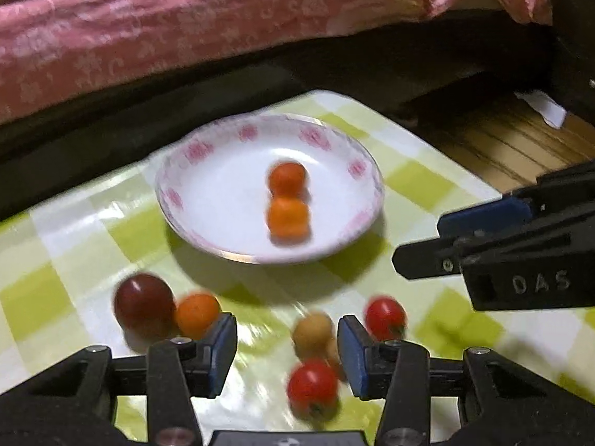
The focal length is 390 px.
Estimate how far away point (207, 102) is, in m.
0.395
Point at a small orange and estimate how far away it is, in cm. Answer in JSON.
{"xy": [196, 311], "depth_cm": 23.0}
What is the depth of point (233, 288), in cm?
27.1
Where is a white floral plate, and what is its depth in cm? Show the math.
Position in the image: (213, 196)
Edges: (156, 188), (383, 188)
Span in the image = 383 − 156 = 227 px
True span ≈ 18.0 cm
Distance from the camera = focal length × true span ÷ span in the image = 390 × 18.0 ÷ 227 = 30.9 cm
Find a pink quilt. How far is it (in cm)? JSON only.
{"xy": [14, 25], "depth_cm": 24.0}
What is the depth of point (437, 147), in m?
0.879
